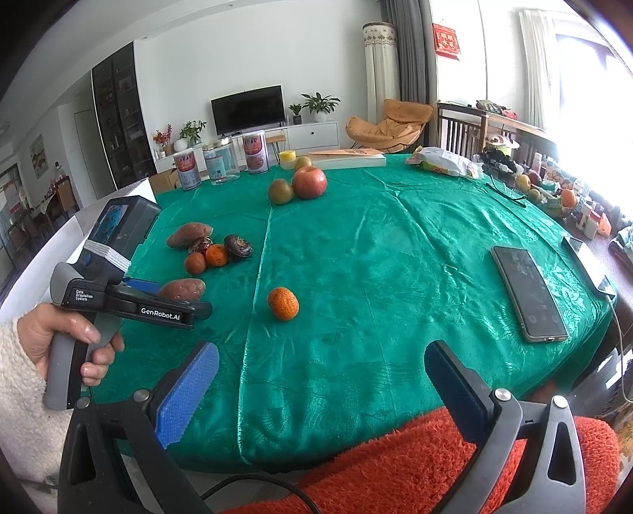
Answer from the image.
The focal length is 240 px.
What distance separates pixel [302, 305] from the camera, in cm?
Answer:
Somewhere near 25.0 cm.
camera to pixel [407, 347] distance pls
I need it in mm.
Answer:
Pixel [407, 347] sits about 200 mm away.
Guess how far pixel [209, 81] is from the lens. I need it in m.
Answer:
It's roughly 2.041 m from the lens.
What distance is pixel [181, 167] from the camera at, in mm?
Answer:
Roughly 570 mm from the viewpoint.
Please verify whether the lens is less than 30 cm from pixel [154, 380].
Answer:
yep
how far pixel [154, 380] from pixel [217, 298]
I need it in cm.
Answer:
~12.2 cm
